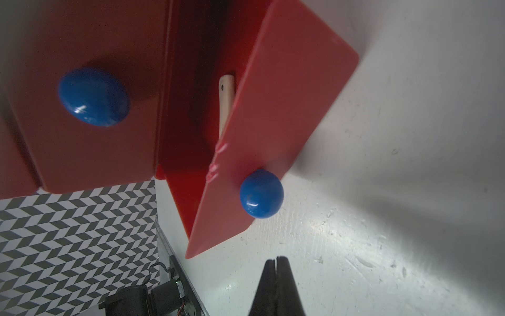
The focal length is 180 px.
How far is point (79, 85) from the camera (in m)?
0.098
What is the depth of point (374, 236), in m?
0.105
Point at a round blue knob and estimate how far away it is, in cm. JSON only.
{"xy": [93, 95], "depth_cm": 9.9}
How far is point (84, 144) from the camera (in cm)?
13.1
